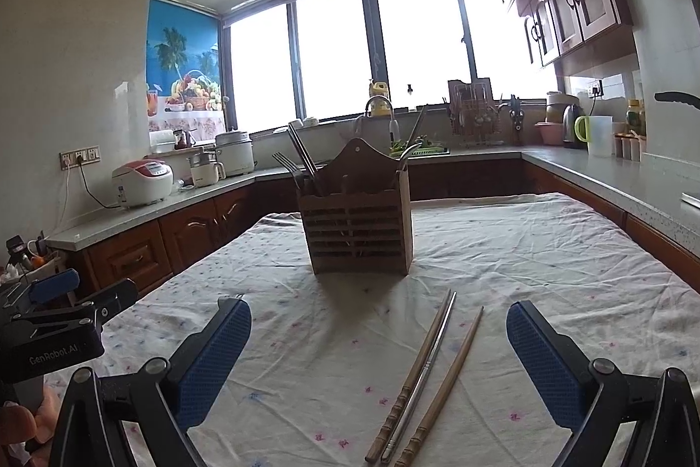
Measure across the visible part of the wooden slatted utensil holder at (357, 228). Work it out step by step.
True size ≈ 19.6 cm
Opposite edges: (350, 140), (358, 271)
Size in the image = √((358 − 350)² + (271 − 140)²) = 131 px
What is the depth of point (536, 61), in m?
1.560
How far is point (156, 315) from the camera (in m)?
0.336
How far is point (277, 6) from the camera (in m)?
2.112
